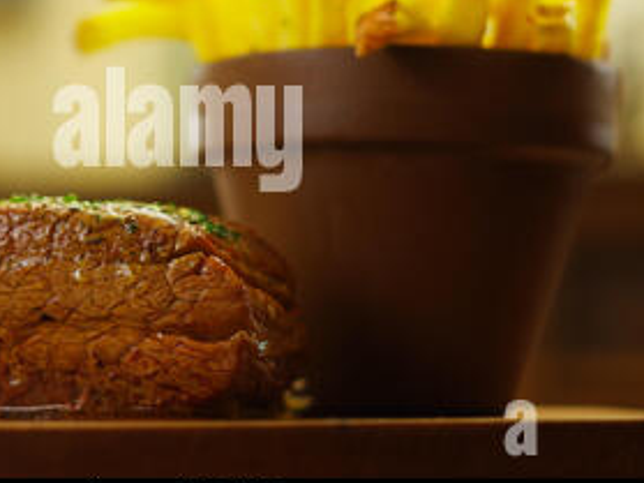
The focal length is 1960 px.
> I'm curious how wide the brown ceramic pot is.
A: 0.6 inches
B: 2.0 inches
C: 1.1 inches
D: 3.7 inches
D
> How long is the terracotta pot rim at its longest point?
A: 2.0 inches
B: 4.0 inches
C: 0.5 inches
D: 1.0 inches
B
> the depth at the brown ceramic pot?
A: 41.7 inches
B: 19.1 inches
B
